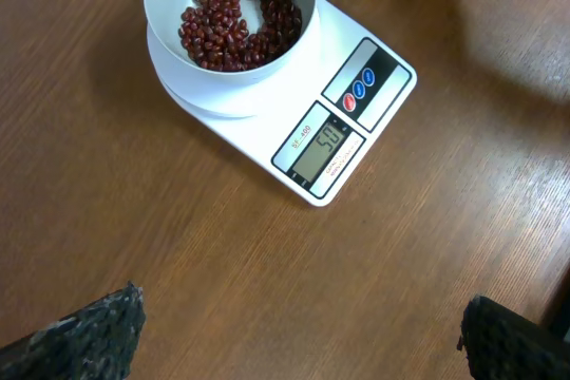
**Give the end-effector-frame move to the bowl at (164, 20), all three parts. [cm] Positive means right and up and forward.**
(-10.6, 7.4, 20.8)

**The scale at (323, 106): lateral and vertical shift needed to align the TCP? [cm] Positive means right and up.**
(1.3, 0.7)

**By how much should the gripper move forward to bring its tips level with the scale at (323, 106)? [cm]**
22.7

